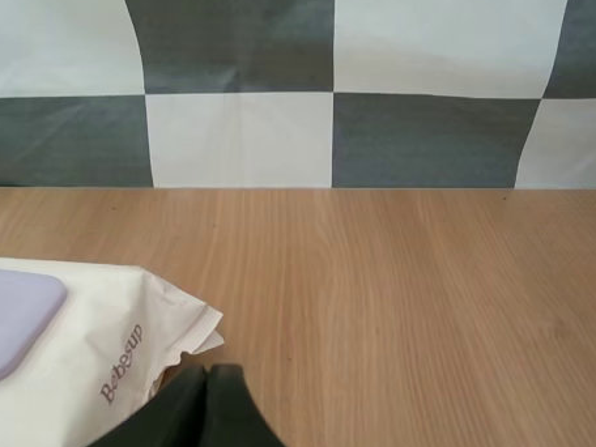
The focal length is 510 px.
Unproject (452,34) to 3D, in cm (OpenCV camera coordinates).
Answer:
(11.1, -13.6, 37.8)

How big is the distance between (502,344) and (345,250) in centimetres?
12.2

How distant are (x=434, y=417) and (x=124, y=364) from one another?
15.1 centimetres

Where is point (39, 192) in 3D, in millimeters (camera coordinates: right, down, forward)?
(-228, -27, 434)

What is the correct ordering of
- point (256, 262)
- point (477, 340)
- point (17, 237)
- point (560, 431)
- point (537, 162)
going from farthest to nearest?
point (537, 162) > point (17, 237) > point (256, 262) > point (477, 340) > point (560, 431)

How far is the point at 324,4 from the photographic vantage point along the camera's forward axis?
37.0 centimetres

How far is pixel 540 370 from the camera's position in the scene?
0.276 meters

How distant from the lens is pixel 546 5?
1.194 ft

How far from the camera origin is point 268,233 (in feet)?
1.261

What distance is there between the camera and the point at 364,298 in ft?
1.060

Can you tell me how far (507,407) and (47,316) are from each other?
0.222 m

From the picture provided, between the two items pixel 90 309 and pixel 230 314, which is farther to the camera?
pixel 230 314

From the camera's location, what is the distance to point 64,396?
17.7 cm

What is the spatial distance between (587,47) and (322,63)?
0.189 meters

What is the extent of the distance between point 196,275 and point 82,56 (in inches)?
8.12

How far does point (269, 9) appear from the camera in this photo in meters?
0.374

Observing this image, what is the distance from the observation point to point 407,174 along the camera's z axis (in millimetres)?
441

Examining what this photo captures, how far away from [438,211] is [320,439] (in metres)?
0.233

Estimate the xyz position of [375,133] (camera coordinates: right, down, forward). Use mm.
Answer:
(63, -73, 426)

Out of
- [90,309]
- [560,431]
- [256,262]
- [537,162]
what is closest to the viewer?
[90,309]

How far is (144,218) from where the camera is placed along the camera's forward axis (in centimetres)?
40.1

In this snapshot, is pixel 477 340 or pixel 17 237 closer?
pixel 477 340

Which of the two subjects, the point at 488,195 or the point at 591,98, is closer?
the point at 591,98
